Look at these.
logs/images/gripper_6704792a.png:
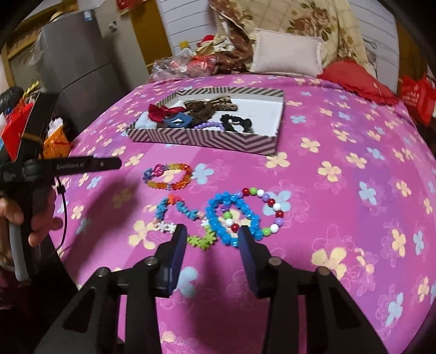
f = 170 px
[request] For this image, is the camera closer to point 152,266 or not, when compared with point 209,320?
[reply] yes
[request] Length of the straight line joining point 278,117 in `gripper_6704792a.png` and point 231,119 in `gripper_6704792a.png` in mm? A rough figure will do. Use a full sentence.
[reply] distance from point 278,117 in `gripper_6704792a.png` to point 231,119 in `gripper_6704792a.png` is roughly 102 mm
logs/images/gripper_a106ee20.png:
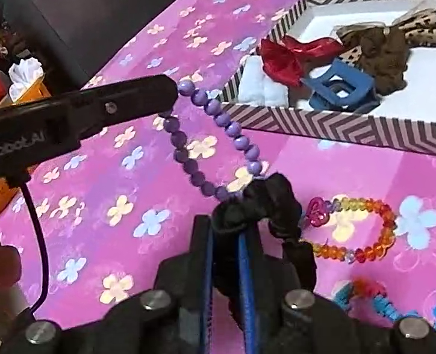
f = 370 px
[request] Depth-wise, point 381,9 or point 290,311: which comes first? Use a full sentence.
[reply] In the comparison between point 381,9 and point 290,311, the closer to the camera is point 290,311.
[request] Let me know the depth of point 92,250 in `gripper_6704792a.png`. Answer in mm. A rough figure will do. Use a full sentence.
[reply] Point 92,250 in `gripper_6704792a.png` lies at roughly 190 mm from the camera.
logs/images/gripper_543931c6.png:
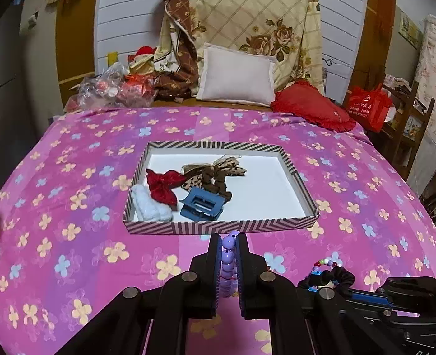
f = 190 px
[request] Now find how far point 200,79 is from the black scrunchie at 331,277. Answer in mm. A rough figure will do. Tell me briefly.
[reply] Straight-line distance, the black scrunchie at 331,277 to point 200,79: 1000 mm.
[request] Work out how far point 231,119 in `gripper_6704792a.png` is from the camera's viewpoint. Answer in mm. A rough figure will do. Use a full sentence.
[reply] The camera is separated from point 231,119 in `gripper_6704792a.png` by 306 mm.
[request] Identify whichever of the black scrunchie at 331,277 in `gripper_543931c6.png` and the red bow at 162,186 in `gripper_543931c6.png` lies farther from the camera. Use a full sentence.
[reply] Of the black scrunchie at 331,277 in `gripper_543931c6.png` and the red bow at 162,186 in `gripper_543931c6.png`, the more distant from the viewpoint is the red bow.
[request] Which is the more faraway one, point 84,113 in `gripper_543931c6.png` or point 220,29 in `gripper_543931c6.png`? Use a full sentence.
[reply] Comparing point 220,29 in `gripper_543931c6.png` and point 84,113 in `gripper_543931c6.png`, the more distant object is point 220,29 in `gripper_543931c6.png`.
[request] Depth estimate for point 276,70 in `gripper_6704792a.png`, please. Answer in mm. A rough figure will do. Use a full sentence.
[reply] The range from the camera to point 276,70 in `gripper_6704792a.png` is 679 mm.
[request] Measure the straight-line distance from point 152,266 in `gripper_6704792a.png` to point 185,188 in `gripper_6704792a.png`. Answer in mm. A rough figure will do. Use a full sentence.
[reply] The distance of point 152,266 in `gripper_6704792a.png` from point 185,188 in `gripper_6704792a.png` is about 167 mm.
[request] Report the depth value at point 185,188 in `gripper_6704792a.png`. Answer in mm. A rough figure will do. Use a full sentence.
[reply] Measured from the camera, point 185,188 in `gripper_6704792a.png` is 231 mm away.
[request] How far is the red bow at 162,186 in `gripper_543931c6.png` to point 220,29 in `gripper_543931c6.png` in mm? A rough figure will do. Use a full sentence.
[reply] Going straight from the red bow at 162,186 in `gripper_543931c6.png` to point 220,29 in `gripper_543931c6.png` covers 971 mm.
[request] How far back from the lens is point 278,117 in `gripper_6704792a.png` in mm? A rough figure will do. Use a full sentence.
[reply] Looking through the camera, point 278,117 in `gripper_6704792a.png` is about 309 mm away.
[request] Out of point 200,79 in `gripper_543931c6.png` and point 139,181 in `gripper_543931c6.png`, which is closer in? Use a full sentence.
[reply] Of point 200,79 in `gripper_543931c6.png` and point 139,181 in `gripper_543931c6.png`, the one in front from the camera's view is point 139,181 in `gripper_543931c6.png`.
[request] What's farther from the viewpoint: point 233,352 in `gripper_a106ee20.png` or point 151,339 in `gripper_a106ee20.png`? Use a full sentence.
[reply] Of point 233,352 in `gripper_a106ee20.png` and point 151,339 in `gripper_a106ee20.png`, the camera is farther from point 233,352 in `gripper_a106ee20.png`.
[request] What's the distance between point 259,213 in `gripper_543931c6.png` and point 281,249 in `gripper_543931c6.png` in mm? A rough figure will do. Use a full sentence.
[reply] Between point 259,213 in `gripper_543931c6.png` and point 281,249 in `gripper_543931c6.png`, the distance is 80 mm.
